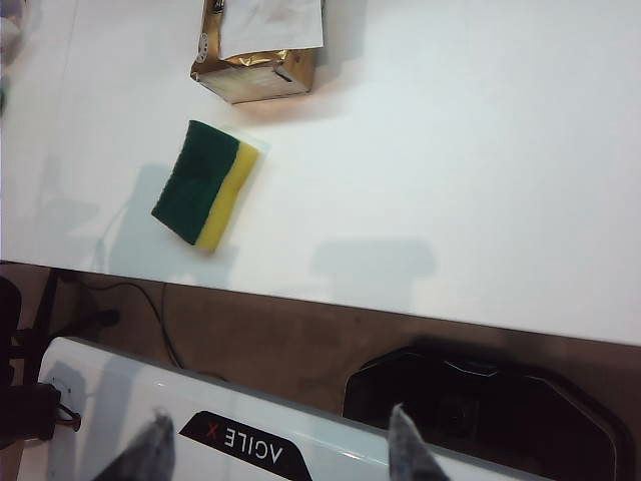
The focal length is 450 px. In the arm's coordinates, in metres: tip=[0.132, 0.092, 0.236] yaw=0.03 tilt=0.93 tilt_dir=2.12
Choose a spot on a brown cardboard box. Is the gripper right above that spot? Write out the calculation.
Brown cardboard box: at (258, 75)
Where the gripper would land: (604, 355)
Offset right in the image ~ -0.173 m
Offset up in the image ~ 0.227 m
Image right, in the arm's axes = (cos(yaw), sin(yaw)) = (cos(0.03), sin(0.03)) = (1.000, 0.030)
Image up, in the arm's axes = (-sin(yaw), cos(yaw)) = (-0.030, 1.000)
Move = offset right * image right + offset up * image up = -0.173 * (1.000, 0.030) + 0.227 * (-0.030, 1.000) = (-0.180, 0.222) m
Goal = tip + move = (0.132, 0.092) + (-0.180, 0.222) = (-0.048, 0.314) m
Length of the move = sqrt((-0.180)**2 + 0.222**2) = 0.286 m
Lined up (within 0.02 m)? 0.286 >= 0.02, so no
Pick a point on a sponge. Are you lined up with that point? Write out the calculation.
Sponge: at (214, 164)
Where the gripper would land: (604, 355)
Offset right in the image ~ -0.234 m
Offset up in the image ~ 0.167 m
Image right, in the arm's axes = (cos(yaw), sin(yaw)) = (cos(0.03), sin(0.03)) = (1.000, 0.030)
Image up, in the arm's axes = (-sin(yaw), cos(yaw)) = (-0.030, 1.000)
Move = offset right * image right + offset up * image up = -0.234 * (1.000, 0.030) + 0.167 * (-0.030, 1.000) = (-0.239, 0.160) m
Goal = tip + move = (0.132, 0.092) + (-0.239, 0.160) = (-0.107, 0.252) m
Length of the move = sqrt((-0.239)**2 + 0.160**2) = 0.288 m
Lined up (within 0.02 m)? 0.288 >= 0.02, so no
